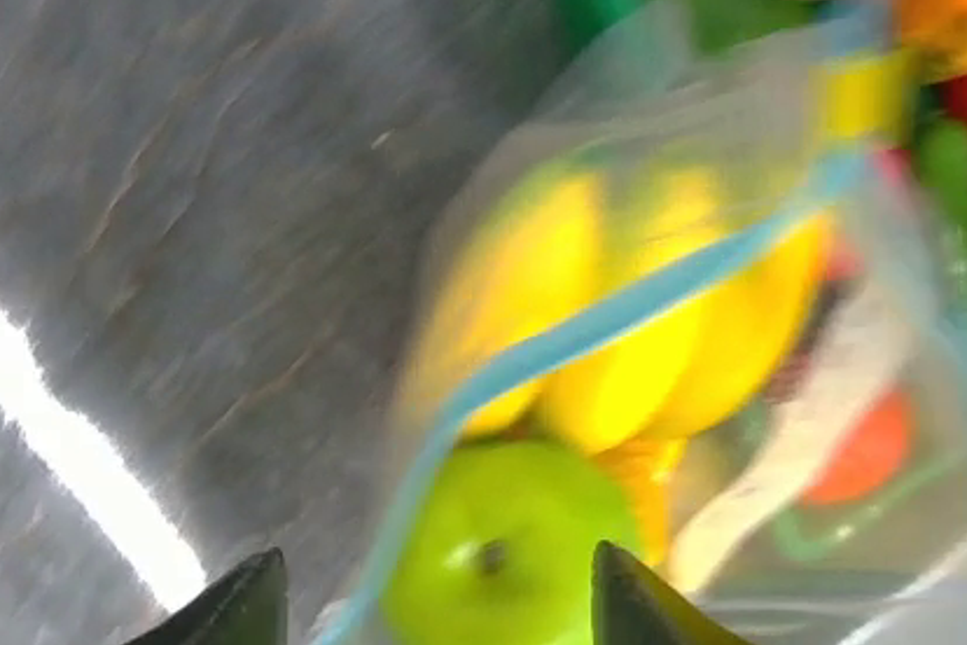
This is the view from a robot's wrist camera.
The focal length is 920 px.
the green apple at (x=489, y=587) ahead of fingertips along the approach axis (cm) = 5.6
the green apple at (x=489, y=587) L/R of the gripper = right
